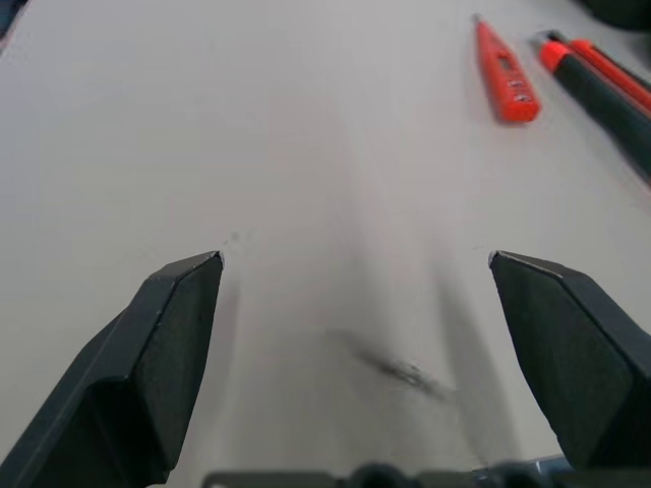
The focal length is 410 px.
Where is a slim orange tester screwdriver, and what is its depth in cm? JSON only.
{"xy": [516, 104], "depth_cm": 18.6}
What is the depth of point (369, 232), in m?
0.15
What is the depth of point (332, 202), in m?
0.15
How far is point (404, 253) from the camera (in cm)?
14.4
